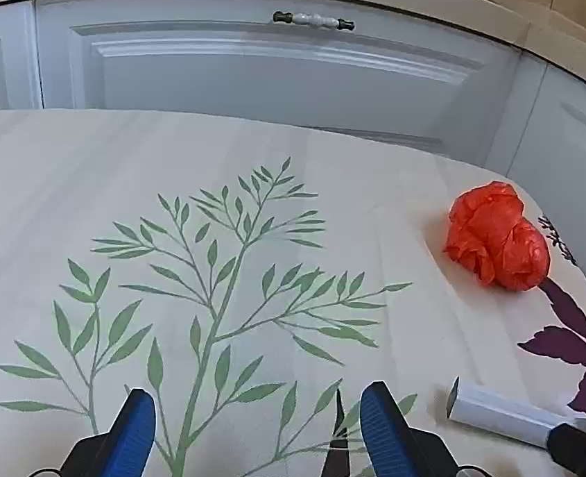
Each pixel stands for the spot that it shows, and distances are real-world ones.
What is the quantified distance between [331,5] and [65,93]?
0.40 metres

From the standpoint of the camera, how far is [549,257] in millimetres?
225

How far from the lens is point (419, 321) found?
20.8cm

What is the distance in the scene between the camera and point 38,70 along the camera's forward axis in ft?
1.61

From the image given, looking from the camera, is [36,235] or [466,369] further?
[36,235]

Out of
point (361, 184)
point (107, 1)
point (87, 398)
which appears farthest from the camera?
point (107, 1)

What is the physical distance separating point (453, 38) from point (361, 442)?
669mm

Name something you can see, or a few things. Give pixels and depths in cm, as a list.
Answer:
- tabletop (29,171): 27.3 cm
- crumpled orange plastic bag (496,244): 22.9 cm

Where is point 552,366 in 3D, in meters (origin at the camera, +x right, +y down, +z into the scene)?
(0.145, 0.065, 0.196)

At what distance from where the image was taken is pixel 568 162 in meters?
0.60

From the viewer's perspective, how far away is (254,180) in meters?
0.29

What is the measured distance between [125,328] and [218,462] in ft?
0.24

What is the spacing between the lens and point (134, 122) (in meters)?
0.36

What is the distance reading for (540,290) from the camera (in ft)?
0.82

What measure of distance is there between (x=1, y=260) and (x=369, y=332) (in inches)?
7.89

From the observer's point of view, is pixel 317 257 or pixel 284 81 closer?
pixel 317 257

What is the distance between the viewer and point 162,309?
18.8 centimetres

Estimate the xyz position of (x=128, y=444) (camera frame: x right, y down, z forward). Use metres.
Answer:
(-0.038, 0.048, 0.086)
